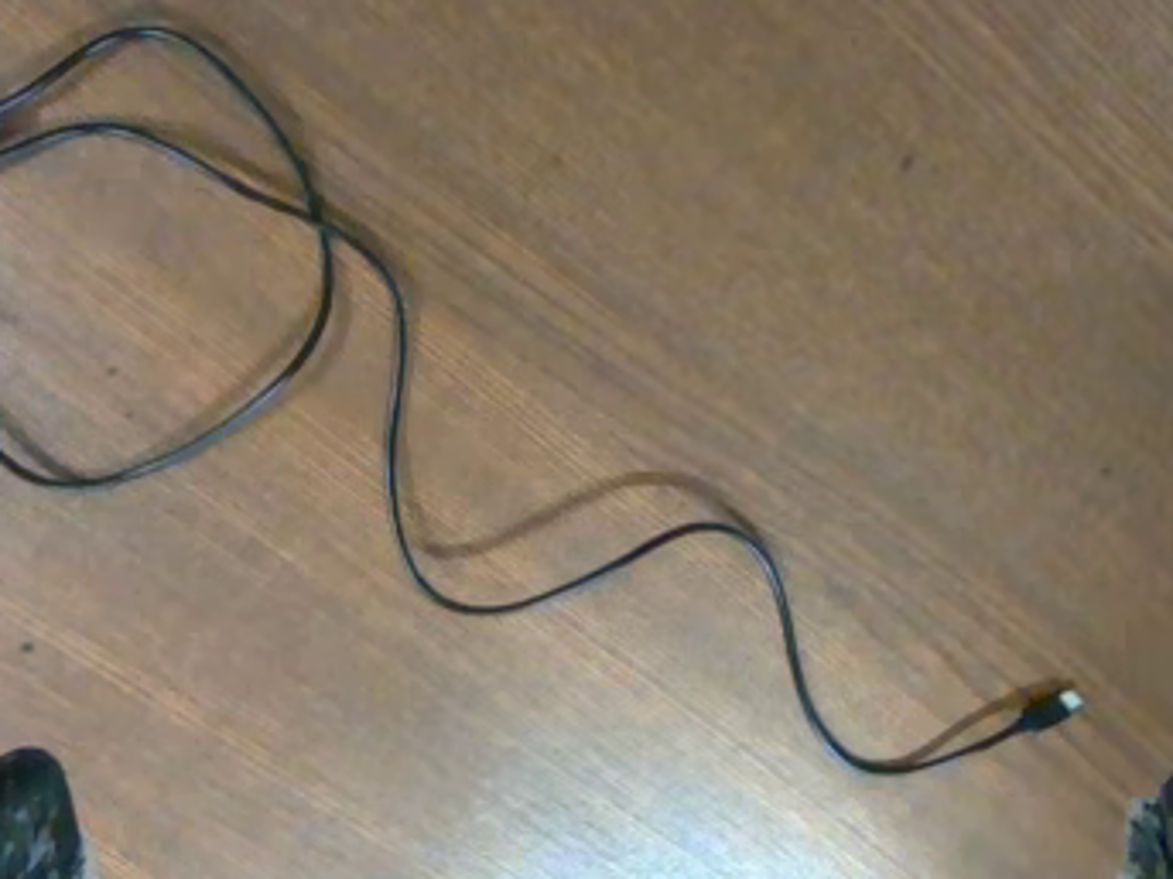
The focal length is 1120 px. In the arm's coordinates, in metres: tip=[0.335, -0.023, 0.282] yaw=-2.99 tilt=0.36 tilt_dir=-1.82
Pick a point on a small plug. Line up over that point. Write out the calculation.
Small plug: pixel (1055, 709)
Where the gripper would land: (508, 419)
Offset right in the picture ≈ 0.209 m
Offset up in the picture ≈ -0.114 m
Picture right, in the arm's axes = (cos(yaw), sin(yaw)) = (cos(-2.99), sin(-2.99)) = (-0.989, -0.151)
Picture up, in the arm's axes = (-sin(yaw), cos(yaw)) = (0.151, -0.989)
Move = offset right × picture right + offset up × picture up = 0.209 × (-0.989, -0.151) + (-0.114) × (0.151, -0.989) = (-0.224, 0.081) m
Target = tip + move = (0.335, -0.023) + (-0.224, 0.081) = (0.111, 0.058) m
Length of the move = √((-0.224)² + 0.081²) = 0.238 m
Lined up before moving (within 0.02 m)? 0.238 ≥ 0.02, so no
